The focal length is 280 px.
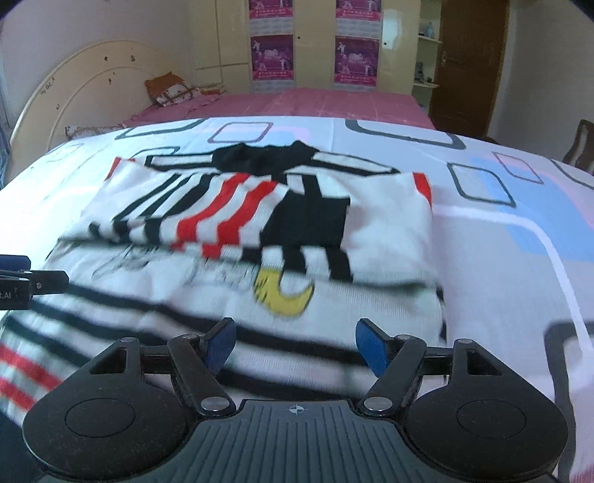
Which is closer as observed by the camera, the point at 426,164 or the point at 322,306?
the point at 322,306

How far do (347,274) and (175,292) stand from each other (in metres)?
0.146

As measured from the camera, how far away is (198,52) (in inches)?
77.35

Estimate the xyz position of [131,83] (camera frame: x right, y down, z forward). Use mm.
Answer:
(-1101, -1154, 1331)

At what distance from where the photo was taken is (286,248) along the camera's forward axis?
249 mm

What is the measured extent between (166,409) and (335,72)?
8.667 ft

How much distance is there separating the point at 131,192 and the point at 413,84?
2.618 metres

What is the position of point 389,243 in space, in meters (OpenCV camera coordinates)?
(0.086, -0.012, 0.248)

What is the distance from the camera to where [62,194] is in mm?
371

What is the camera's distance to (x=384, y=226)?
269mm

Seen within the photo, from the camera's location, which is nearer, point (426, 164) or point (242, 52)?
point (426, 164)

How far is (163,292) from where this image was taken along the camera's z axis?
21.9 cm

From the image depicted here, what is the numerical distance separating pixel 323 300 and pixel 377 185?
181mm

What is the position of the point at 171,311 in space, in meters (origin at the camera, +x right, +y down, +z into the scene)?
(-0.101, 0.044, 0.206)

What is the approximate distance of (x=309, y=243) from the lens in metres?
0.252

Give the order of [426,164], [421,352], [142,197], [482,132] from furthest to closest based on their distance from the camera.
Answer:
[482,132]
[426,164]
[142,197]
[421,352]

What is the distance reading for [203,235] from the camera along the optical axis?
0.819 ft

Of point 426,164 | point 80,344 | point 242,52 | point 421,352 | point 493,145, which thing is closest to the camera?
point 421,352

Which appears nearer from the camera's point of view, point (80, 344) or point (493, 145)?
point (80, 344)

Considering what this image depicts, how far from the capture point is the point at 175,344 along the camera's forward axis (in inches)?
3.33

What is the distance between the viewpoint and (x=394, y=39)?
1.750 metres

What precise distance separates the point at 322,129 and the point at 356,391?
1.489ft

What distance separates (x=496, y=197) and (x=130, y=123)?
5.966 feet
